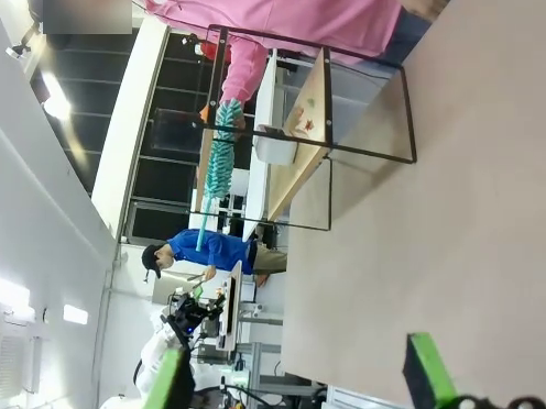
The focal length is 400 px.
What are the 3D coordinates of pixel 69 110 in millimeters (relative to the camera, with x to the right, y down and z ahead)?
(-2376, -1161, 4247)

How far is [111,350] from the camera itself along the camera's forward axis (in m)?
4.444

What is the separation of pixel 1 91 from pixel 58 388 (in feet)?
9.663

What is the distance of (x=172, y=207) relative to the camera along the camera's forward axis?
474.2 centimetres

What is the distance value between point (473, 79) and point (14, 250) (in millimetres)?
3058

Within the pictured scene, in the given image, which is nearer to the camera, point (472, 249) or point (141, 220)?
point (472, 249)

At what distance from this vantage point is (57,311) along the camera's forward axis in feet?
11.033

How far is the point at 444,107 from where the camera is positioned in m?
0.513

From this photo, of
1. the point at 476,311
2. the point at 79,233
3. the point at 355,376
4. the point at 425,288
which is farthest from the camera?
the point at 79,233

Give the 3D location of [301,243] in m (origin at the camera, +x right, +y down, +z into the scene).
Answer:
(0.087, 0.118, 1.222)

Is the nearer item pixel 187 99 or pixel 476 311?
pixel 476 311

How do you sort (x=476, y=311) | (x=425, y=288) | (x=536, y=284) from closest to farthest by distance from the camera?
(x=536, y=284)
(x=476, y=311)
(x=425, y=288)

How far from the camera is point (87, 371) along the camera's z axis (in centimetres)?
422.2

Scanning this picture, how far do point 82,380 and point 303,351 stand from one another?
13.644 ft

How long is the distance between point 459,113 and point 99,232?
4.664 m

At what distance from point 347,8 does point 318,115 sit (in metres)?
0.230

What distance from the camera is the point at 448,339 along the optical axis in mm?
428

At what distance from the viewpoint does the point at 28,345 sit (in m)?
2.752

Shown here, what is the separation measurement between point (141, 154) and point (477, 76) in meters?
4.682

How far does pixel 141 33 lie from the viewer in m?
4.542

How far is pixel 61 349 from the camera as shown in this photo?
11.298ft

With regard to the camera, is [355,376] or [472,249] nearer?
[472,249]

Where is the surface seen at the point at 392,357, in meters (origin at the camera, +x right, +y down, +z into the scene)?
(0.181, 0.224, 0.547)
